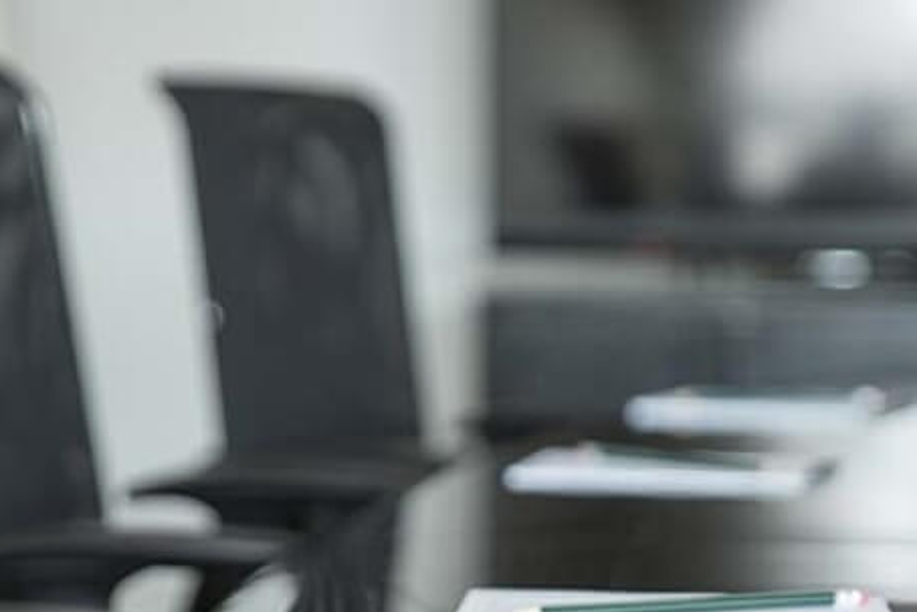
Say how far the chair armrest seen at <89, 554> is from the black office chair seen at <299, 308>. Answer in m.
1.18 m

